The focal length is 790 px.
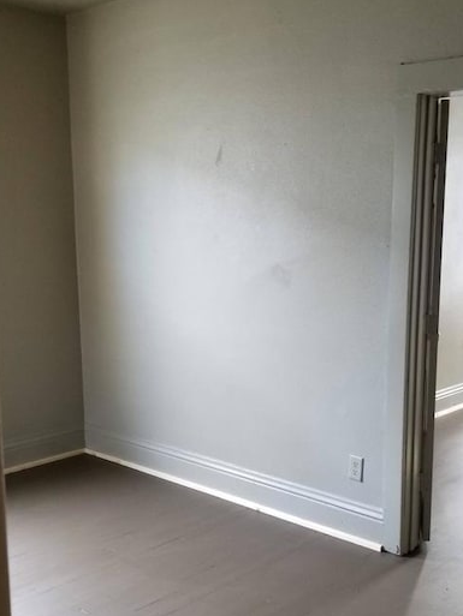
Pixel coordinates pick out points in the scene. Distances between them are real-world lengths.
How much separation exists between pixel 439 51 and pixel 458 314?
301 cm

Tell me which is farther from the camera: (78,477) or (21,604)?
(78,477)

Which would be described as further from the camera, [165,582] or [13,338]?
[13,338]

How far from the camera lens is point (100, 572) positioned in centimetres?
322

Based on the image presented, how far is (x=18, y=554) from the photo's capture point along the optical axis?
3.40 meters

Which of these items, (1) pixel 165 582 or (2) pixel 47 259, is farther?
(2) pixel 47 259

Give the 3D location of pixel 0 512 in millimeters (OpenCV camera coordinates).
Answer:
(-233, 207, 788)

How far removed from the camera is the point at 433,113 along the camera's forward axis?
3.19 meters

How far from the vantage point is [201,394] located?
419 centimetres

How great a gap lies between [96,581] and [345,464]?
47.6 inches

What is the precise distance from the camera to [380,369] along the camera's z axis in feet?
11.1

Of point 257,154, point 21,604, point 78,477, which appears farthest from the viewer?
point 78,477

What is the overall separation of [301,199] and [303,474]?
1.30 meters

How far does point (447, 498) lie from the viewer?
4.04m

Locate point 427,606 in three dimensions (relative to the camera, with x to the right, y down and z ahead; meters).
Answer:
(0.74, 1.14, 2.89)

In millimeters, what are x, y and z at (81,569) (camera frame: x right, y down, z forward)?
(-632, 1101, 3247)

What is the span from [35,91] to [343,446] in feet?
8.66

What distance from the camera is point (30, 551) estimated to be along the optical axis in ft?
11.3

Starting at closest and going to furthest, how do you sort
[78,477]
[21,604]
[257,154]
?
[21,604] < [257,154] < [78,477]

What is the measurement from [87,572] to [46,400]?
5.49 ft

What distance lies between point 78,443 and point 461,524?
7.88 feet

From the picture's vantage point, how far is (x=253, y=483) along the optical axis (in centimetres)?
394

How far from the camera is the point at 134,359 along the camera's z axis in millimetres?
4540
